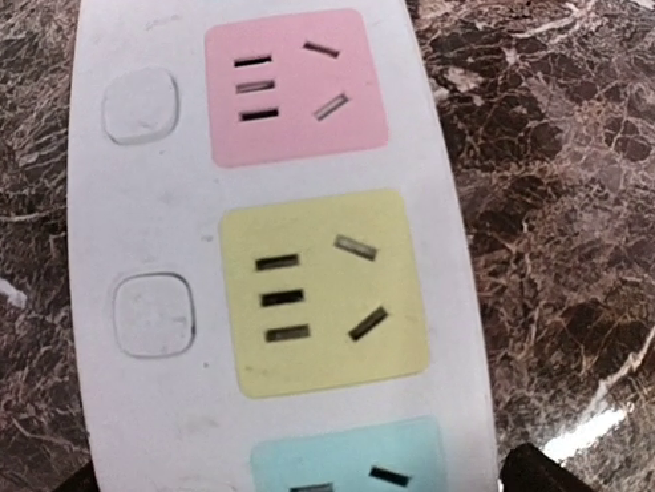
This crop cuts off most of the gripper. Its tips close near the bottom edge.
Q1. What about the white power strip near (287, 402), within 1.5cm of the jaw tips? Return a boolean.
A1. False

